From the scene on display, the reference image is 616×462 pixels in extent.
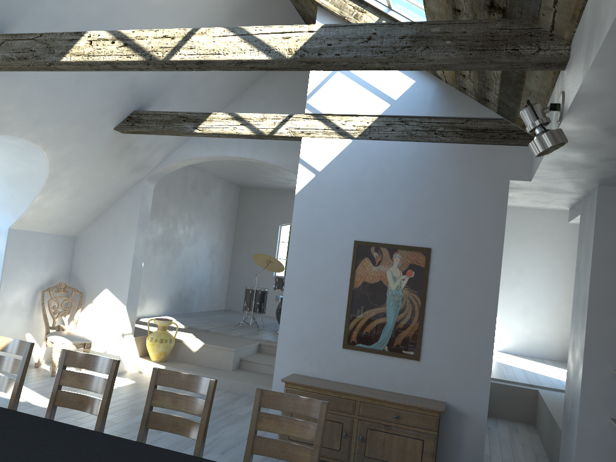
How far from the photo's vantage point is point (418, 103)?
16.9ft

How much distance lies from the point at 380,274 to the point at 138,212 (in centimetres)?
395

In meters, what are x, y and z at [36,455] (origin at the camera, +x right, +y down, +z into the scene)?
(-1.30, 1.07, 2.55)

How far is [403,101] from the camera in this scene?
5.20m

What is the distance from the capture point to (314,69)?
3.56 metres

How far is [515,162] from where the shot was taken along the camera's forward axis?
15.8 ft

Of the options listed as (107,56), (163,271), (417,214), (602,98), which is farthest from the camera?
(163,271)

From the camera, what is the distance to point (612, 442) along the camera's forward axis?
4.39 meters

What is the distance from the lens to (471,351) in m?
4.79

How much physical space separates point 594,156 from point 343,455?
3.17 m

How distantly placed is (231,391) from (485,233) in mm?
4048

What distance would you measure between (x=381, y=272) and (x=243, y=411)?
2532 millimetres

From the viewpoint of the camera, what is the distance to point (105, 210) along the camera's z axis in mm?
7665

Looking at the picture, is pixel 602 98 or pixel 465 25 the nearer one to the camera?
pixel 602 98

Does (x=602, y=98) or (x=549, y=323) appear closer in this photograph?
(x=602, y=98)

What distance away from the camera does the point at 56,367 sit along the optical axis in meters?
7.28

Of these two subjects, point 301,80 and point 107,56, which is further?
point 301,80

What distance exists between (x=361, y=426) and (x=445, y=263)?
5.40ft

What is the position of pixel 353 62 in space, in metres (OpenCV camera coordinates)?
(0.29, -1.06, 3.37)

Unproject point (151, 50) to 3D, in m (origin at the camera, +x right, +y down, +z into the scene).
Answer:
(-1.11, -1.28, 3.78)

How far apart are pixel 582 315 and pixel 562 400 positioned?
2521 millimetres

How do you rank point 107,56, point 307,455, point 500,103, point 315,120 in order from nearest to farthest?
point 307,455
point 107,56
point 500,103
point 315,120

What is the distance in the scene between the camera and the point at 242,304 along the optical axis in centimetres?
1247
